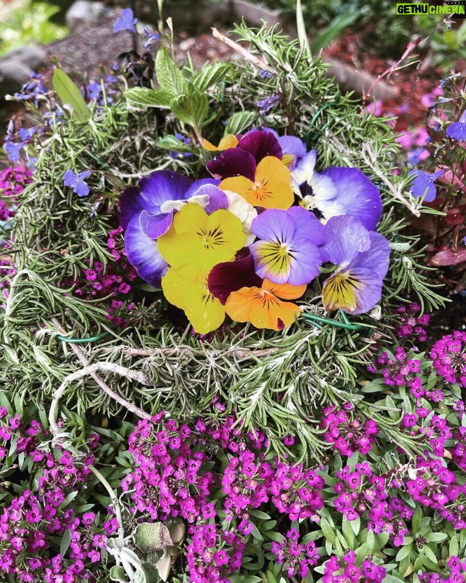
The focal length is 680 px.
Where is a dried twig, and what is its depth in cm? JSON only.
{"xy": [100, 381], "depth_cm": 33.1}
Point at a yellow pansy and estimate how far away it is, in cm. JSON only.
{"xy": [201, 239], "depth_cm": 34.4}
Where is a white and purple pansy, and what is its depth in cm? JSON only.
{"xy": [353, 265], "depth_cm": 32.6}
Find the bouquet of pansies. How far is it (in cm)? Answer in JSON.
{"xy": [258, 235], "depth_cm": 33.6}
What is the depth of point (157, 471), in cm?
32.9
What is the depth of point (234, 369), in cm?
33.0
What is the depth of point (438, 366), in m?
0.34
